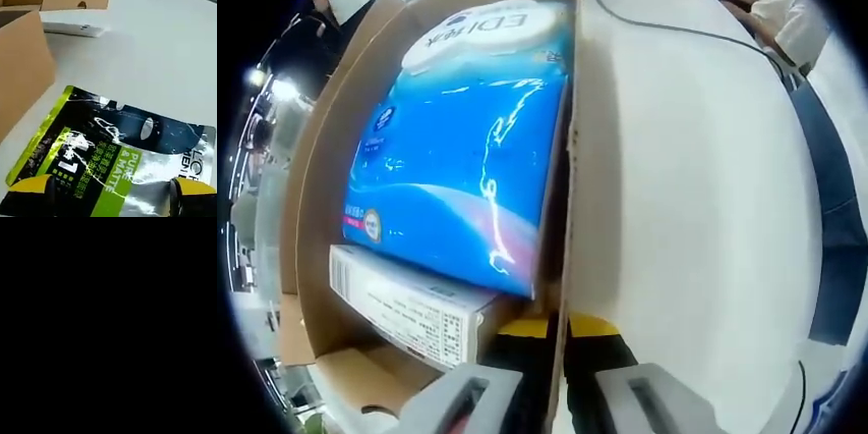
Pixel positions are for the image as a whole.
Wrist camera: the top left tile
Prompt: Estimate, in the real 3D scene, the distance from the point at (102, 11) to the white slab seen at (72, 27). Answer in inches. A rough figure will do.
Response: about 5 inches

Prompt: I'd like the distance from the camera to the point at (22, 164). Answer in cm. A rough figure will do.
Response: about 13 centimetres

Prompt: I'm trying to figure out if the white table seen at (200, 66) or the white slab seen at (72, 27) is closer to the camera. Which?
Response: the white table

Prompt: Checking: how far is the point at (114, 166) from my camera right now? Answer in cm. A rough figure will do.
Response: about 13 centimetres

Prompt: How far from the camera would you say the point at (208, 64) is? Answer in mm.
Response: about 225 millimetres

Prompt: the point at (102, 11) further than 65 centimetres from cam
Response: no

